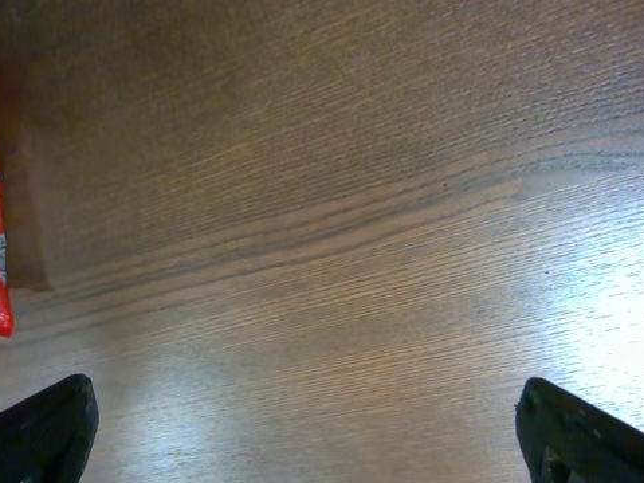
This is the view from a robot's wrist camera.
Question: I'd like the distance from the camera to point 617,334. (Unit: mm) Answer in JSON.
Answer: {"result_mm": 229}

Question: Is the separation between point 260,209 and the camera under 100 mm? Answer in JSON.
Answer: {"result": false}

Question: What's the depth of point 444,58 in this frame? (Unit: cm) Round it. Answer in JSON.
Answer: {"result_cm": 20}

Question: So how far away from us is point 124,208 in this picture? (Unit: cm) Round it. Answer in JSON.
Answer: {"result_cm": 24}

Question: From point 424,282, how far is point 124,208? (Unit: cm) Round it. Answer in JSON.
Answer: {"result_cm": 17}

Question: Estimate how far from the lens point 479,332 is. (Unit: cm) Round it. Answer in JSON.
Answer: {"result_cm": 24}

